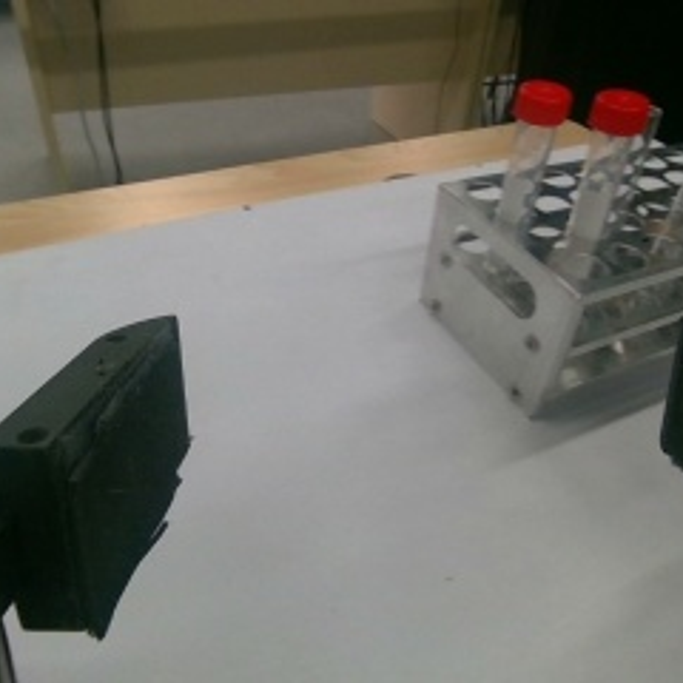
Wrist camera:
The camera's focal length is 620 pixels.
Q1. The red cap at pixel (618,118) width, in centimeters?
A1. About 2.1 cm across.

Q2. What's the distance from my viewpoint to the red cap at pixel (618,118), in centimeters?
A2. It's roughly 23.8 cm from the lens.

